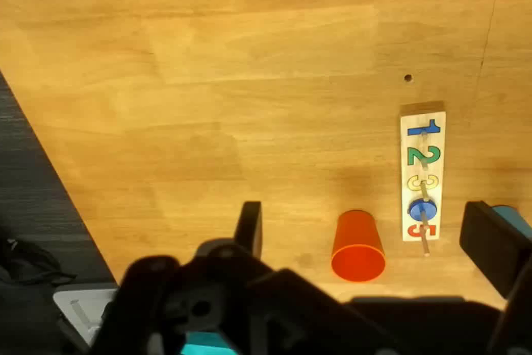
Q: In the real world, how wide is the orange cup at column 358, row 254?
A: ~6.5 centimetres
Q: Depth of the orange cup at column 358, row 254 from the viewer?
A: ~55.6 centimetres
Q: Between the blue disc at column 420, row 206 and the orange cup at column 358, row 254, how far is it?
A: ~11.4 centimetres
